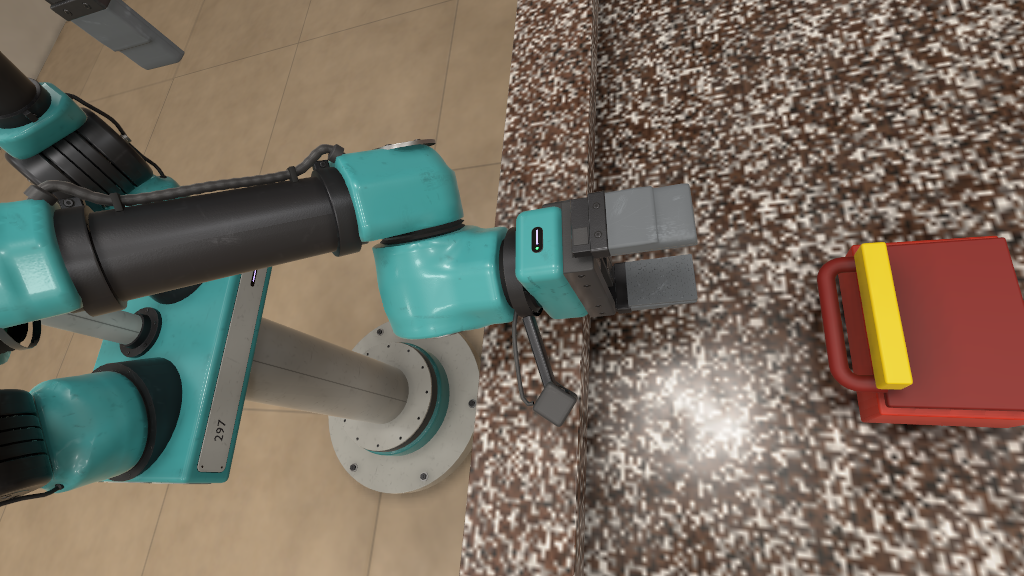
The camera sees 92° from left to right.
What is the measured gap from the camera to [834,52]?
502 millimetres

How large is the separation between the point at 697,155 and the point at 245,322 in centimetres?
74.7

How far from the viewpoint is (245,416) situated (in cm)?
177.1

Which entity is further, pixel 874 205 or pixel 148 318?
pixel 148 318

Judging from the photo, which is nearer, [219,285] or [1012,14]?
[1012,14]

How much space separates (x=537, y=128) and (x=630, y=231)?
0.991 ft

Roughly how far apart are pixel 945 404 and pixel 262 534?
180.4 cm

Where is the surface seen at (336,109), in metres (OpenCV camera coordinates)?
(-0.782, -0.795, 2.199)

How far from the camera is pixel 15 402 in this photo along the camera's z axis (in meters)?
0.611

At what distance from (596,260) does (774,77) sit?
35.3 cm

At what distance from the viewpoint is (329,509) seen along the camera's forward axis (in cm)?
152.9

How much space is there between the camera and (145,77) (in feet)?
9.591

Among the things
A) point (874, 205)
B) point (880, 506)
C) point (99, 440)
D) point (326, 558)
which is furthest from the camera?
point (326, 558)

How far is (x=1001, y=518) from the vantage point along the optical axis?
0.340 metres

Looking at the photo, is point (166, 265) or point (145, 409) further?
point (145, 409)

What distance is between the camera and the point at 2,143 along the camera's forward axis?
0.646 meters

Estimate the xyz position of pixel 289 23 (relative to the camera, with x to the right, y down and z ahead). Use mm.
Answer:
(-1164, -1383, 2582)

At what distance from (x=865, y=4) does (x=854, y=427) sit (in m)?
0.430

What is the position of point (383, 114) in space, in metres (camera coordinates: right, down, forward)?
(-0.541, -0.731, 2.079)

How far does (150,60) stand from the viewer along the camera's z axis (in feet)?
1.181

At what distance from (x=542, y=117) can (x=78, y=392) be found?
722 millimetres

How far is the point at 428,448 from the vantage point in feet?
4.711

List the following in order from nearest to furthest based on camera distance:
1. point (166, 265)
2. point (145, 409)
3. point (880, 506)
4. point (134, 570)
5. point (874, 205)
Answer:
point (166, 265) → point (880, 506) → point (874, 205) → point (145, 409) → point (134, 570)
